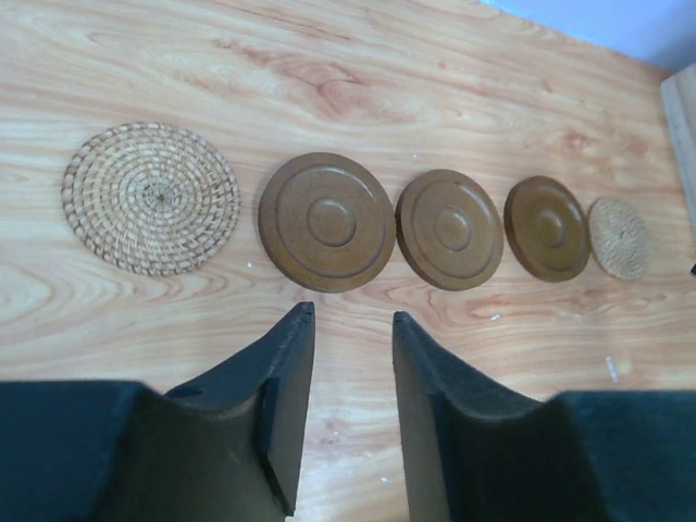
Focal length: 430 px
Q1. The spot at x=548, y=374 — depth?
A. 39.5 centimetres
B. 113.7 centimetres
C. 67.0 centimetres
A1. A

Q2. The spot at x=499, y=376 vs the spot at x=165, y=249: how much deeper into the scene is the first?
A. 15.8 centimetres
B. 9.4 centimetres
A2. B

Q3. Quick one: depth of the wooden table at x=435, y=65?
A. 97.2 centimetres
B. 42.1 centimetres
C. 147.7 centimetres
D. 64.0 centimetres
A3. B

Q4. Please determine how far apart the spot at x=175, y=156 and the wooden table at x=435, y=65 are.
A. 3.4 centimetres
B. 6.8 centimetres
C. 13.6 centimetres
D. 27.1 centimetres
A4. D

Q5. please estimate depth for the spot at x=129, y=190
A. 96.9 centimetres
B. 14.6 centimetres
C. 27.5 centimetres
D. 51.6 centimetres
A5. C

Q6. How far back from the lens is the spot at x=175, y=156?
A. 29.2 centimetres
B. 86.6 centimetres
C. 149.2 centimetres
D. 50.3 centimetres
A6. A

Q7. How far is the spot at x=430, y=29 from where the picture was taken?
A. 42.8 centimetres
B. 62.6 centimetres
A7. A

